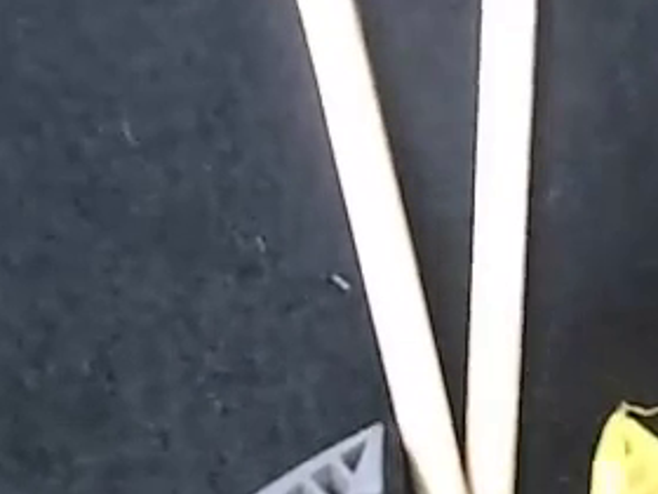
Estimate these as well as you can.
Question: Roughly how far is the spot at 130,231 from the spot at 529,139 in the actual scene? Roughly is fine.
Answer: 0.05 m

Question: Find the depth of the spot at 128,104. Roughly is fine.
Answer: 0.13 m

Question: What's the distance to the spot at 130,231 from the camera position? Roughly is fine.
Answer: 0.13 m

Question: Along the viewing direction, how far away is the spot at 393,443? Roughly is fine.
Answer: 0.12 m

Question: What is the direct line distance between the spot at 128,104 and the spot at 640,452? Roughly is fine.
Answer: 0.07 m

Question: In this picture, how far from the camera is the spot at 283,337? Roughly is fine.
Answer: 0.12 m

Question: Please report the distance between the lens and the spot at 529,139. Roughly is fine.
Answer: 0.12 m

